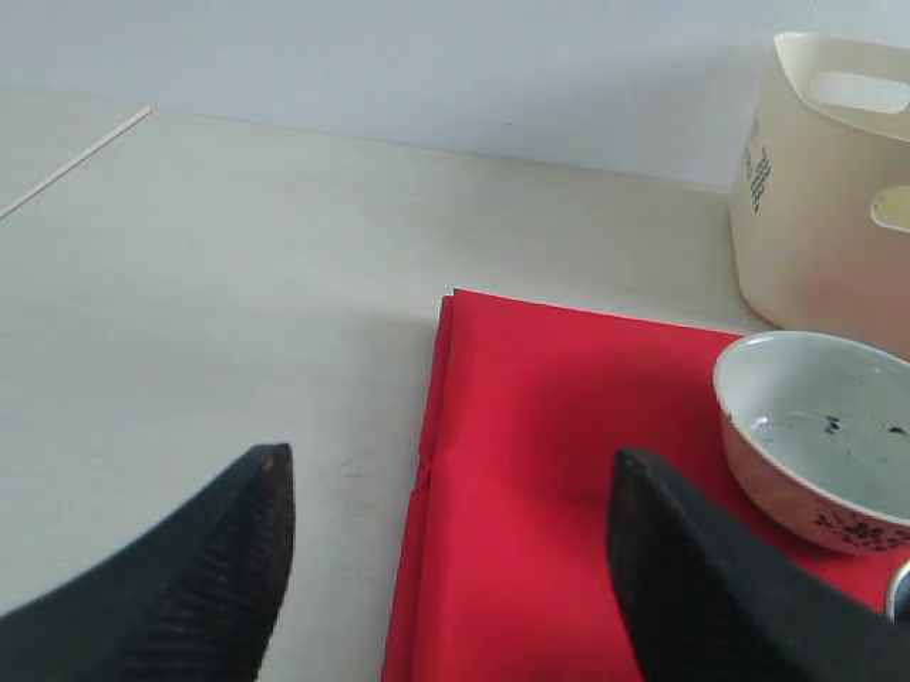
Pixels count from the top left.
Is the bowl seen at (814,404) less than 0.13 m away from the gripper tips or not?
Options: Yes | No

No

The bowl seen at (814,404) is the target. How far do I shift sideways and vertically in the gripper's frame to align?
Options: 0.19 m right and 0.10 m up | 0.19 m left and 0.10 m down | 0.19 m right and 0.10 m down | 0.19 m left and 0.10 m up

0.19 m right and 0.10 m down

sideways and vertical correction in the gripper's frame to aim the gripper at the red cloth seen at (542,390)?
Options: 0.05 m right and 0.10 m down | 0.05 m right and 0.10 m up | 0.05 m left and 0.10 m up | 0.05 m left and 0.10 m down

0.05 m right and 0.10 m down

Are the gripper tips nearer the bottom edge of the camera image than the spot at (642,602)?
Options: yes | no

no

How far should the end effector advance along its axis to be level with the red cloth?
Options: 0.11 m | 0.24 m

0.24 m

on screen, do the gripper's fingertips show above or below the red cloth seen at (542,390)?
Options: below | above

below

